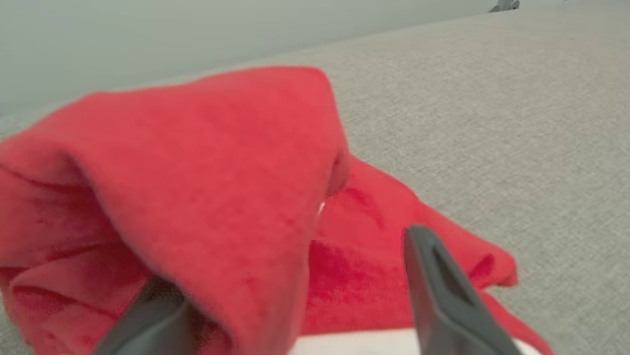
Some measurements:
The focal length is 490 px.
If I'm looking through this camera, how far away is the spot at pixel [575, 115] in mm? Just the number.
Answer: 344
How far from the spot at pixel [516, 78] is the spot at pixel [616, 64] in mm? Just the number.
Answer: 119
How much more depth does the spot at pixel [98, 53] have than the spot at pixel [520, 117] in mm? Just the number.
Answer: 266
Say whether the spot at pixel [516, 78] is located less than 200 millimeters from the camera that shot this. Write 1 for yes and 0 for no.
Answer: 0
